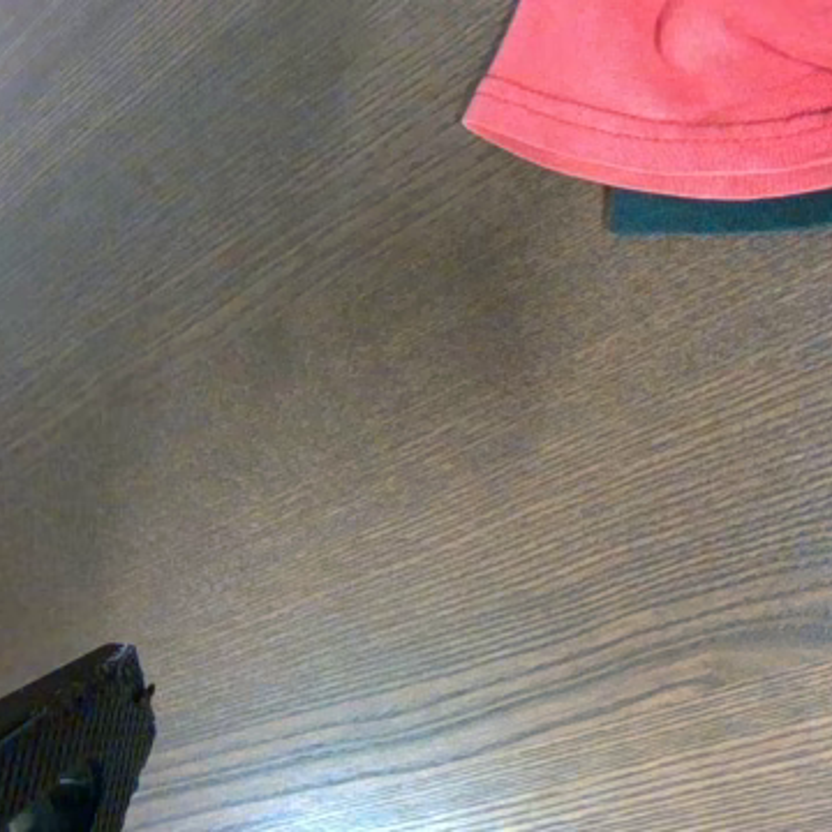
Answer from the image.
Question: Forward gap along the approach axis between gripper tips and the red cloth seen at (717,100)?
A: 25.4 centimeters
B: 41.7 centimeters
C: 15.5 centimeters
D: 9.5 centimeters
Answer: C

Question: Where is the red cloth seen at (717,100) vertically relative to where my hand is pointing, in the wrist camera image?
A: 6.4 centimeters down
B: 6.4 centimeters up
Answer: B

Question: Compute the lateral displacement of the red cloth seen at (717,100) from the center of the fingertips.
A: 6.1 centimeters left
B: 6.1 centimeters right
Answer: B

